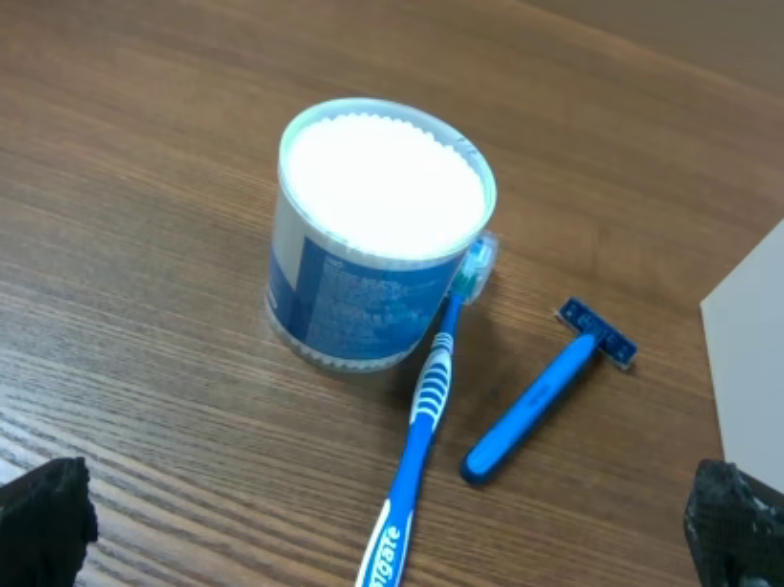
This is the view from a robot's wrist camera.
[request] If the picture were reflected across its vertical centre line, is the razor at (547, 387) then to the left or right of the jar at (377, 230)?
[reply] left
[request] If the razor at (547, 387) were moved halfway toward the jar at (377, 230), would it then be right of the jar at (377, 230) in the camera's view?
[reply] yes
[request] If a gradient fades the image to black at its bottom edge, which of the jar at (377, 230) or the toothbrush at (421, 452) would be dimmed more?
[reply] the toothbrush
